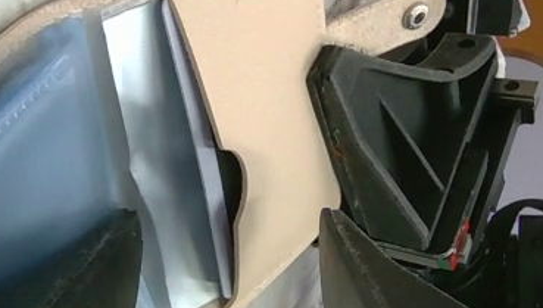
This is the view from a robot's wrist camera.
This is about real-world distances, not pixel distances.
- Measure point x=489, y=176 to point x=362, y=58, straight line. Tell me briefly.
- 92 millimetres or so.
- What's the as-the-crow-flies distance from point x=228, y=105 to point x=514, y=61? Tell me briefly.
- Looks like 487 millimetres.
- Give me the range from the camera to point x=41, y=233. Tell me briefly.
- The camera is 111 millimetres from point x=41, y=233.
- Is it the case that point x=231, y=252 lies farther from the camera than point x=489, y=176?
- No
- depth from camera for point x=362, y=58
Tell me briefly.
- Roughly 185 millimetres from the viewpoint.
- Would you say point x=228, y=105 is behind point x=514, y=61, depth-wise, from the camera's view?
- No
